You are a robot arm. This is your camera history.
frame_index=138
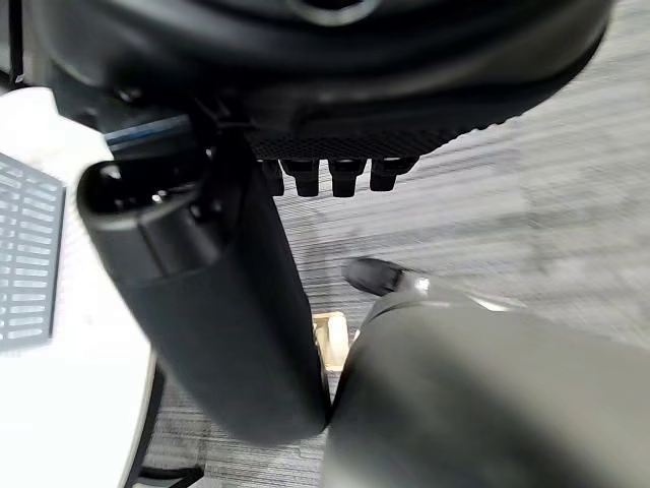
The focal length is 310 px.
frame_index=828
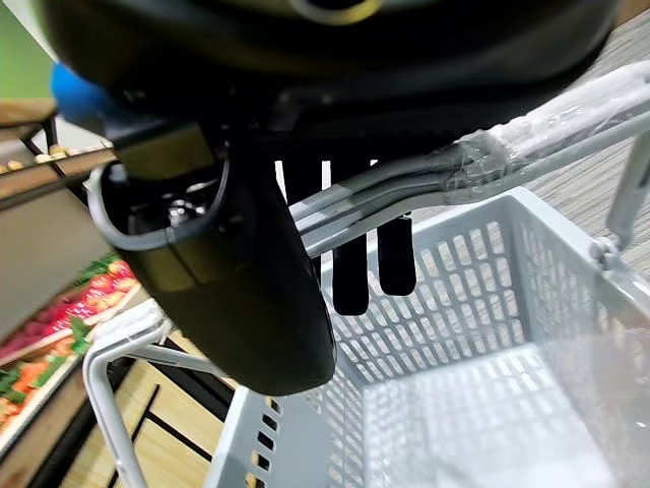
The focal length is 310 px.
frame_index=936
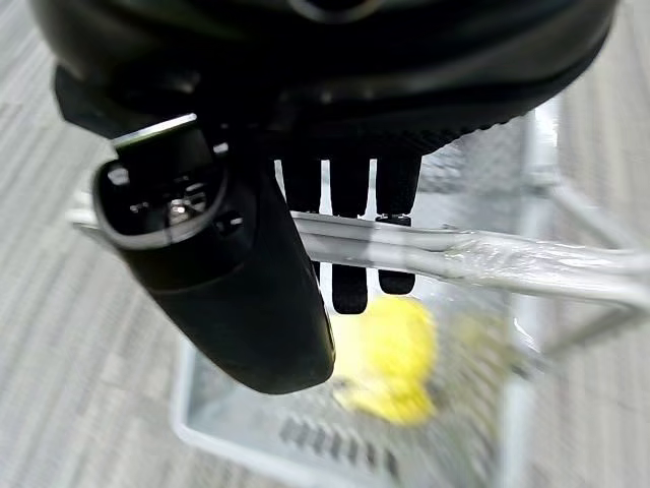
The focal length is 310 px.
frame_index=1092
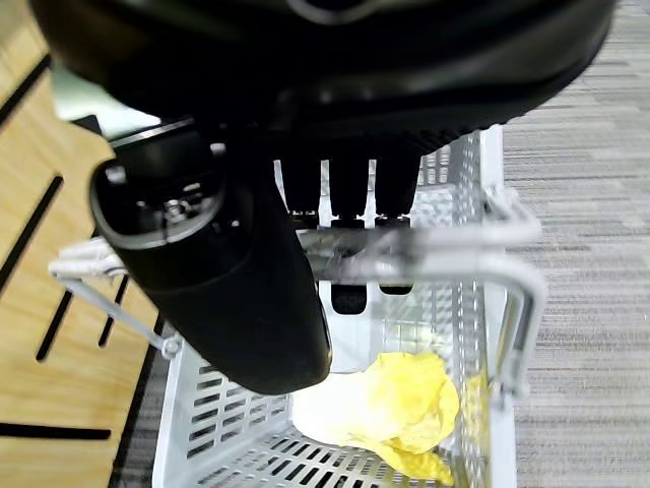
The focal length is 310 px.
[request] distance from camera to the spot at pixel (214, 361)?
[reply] 8.3 cm.
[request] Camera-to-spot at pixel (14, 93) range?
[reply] 41.7 cm.
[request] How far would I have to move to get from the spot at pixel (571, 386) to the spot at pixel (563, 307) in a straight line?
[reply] 15.8 cm.
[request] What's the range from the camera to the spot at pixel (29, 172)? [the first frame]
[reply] 38.8 cm.
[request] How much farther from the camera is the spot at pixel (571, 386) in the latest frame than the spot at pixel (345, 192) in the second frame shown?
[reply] 46.6 cm.
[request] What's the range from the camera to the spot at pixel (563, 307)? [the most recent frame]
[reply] 63.0 cm.
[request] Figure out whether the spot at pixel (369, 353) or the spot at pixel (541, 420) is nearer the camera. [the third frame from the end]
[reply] The spot at pixel (541, 420).
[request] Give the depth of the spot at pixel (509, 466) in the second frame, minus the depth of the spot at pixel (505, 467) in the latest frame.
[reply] 8.2 cm.
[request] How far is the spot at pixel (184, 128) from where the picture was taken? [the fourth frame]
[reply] 5.3 cm.
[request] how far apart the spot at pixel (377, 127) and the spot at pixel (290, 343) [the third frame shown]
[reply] 5.4 cm.
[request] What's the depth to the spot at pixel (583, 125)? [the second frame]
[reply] 8.7 cm.
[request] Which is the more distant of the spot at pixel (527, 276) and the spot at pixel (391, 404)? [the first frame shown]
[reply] The spot at pixel (527, 276).
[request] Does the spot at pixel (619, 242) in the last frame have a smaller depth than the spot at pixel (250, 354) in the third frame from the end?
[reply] No.
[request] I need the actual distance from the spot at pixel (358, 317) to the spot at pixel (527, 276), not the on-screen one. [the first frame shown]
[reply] 33.4 cm.
